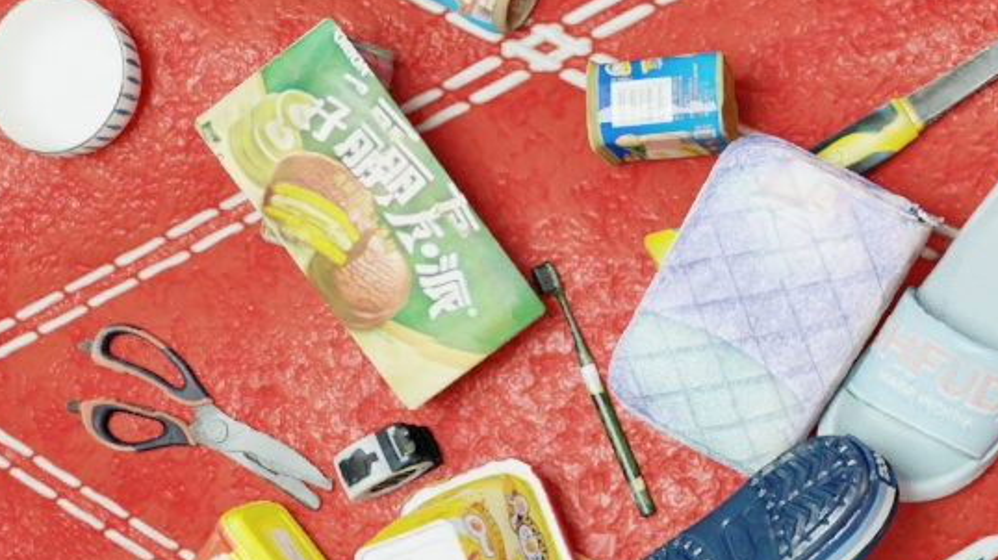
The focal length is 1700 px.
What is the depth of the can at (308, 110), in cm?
117.5
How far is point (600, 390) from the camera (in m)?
1.131
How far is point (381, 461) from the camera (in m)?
1.145
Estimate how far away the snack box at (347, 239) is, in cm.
112.1
